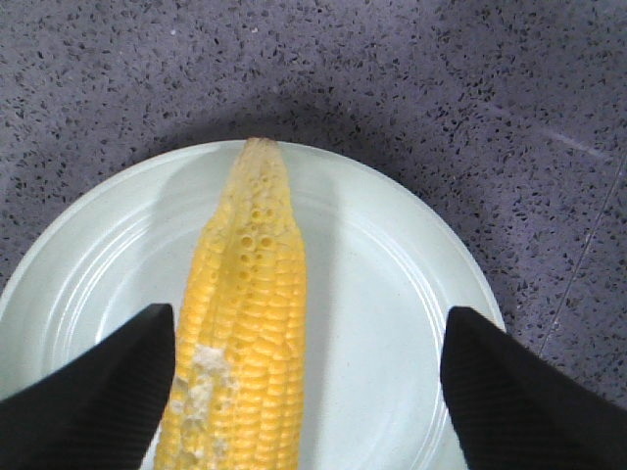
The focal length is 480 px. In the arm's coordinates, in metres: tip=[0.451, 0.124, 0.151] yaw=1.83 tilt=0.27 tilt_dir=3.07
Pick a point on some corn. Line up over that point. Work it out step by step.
Corn: at (250, 295)
Going straight down, the gripper lands at: (304, 305)
Offset right in the image ≈ -0.017 m
Offset up in the image ≈ 0.003 m
Image right, in the arm's axes = (cos(yaw), sin(yaw)) = (cos(1.83), sin(1.83)) = (-0.256, 0.967)
Image up, in the arm's axes = (-sin(yaw), cos(yaw)) = (-0.967, -0.256)
Move = offset right × image right + offset up × image up = -0.017 × (-0.256, 0.967) + 0.003 × (-0.967, -0.256) = (0.001, -0.017) m
Goal = tip + move = (0.451, 0.124) + (0.001, -0.017) = (0.452, 0.107) m
Distance to move = √(0.001² + (-0.017)²) = 0.017 m
Lined up before moving (within 0.02 m)? 0.017 < 0.02, so yes
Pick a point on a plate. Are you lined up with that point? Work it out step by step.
Plate: at (392, 295)
Going straight down, the gripper lands at: (304, 305)
Offset right in the image ≈ 0.038 m
Offset up in the image ≈ -0.007 m, ignoring height (the point only appears above the landing spot because of the viewpoint)
Image right, in the arm's axes = (cos(yaw), sin(yaw)) = (cos(1.83), sin(1.83)) = (-0.256, 0.967)
Image up, in the arm's axes = (-sin(yaw), cos(yaw)) = (-0.967, -0.256)
Move = offset right × image right + offset up × image up = 0.038 × (-0.256, 0.967) + (-0.007) × (-0.967, -0.256) = (-0.003, 0.039) m
Goal = tip + move = (0.451, 0.124) + (-0.003, 0.039) = (0.448, 0.163) m
Distance to move = √((-0.003)² + 0.039²) = 0.039 m
Lined up (within 0.02 m)? 0.039 ≥ 0.02, so no
